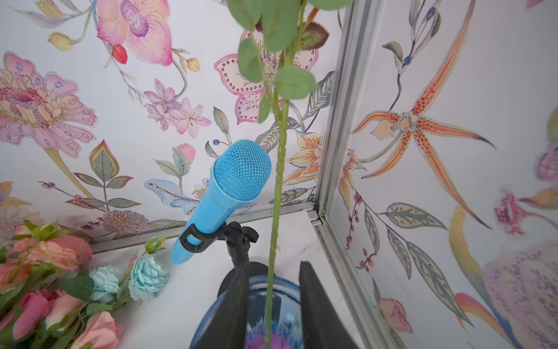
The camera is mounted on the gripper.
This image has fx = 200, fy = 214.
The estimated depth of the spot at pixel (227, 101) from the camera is 33.4 centimeters.
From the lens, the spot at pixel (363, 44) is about 29.8 centimeters away.
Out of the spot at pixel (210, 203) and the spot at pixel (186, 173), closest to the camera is the spot at pixel (210, 203).
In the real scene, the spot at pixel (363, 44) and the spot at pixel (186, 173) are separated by 37.8 centimeters, point to point.
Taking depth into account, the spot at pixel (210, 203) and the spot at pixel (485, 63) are 26.9 centimeters apart.
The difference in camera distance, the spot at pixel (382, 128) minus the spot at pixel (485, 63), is 12.9 centimeters.
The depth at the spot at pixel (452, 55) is 19.3 centimeters.
